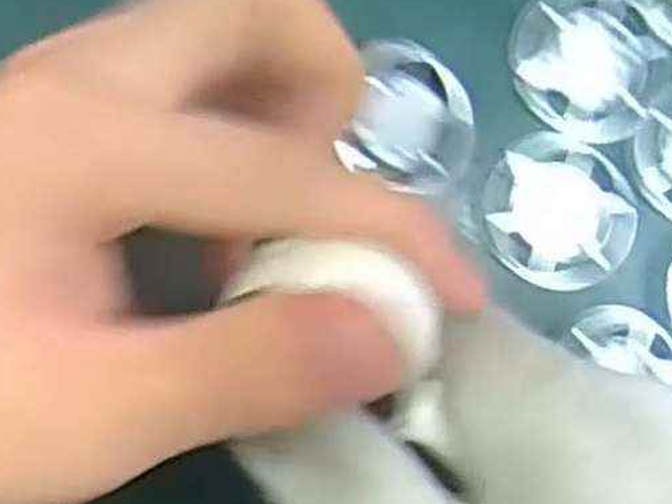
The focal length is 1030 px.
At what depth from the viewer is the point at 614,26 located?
0.912 ft

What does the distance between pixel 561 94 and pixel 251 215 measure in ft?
0.42

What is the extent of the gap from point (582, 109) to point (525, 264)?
0.148 feet

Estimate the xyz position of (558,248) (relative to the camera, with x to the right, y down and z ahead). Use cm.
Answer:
(6.1, -0.1, 28.2)

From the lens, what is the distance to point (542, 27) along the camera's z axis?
0.903ft

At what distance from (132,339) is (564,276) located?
0.493ft

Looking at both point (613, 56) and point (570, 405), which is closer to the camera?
point (570, 405)

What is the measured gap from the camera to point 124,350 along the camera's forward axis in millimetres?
167

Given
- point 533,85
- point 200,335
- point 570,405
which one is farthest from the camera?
point 533,85

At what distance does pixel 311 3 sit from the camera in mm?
196

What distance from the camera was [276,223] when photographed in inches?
7.18

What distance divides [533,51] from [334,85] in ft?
0.32

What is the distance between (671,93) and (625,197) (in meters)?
0.03

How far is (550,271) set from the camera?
282mm

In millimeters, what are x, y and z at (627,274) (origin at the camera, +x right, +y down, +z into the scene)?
(81, 6, 286)

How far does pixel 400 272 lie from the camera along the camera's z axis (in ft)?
0.60

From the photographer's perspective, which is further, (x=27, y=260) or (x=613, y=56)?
(x=613, y=56)

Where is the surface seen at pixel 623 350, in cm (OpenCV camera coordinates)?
(8.0, 2.8, 28.6)

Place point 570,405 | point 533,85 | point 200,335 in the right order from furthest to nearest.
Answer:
point 533,85
point 570,405
point 200,335

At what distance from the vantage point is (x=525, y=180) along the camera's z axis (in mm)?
280

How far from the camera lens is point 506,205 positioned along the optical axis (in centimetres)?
28.0

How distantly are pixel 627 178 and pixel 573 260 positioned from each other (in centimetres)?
2.7

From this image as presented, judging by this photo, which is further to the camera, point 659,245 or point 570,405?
point 659,245
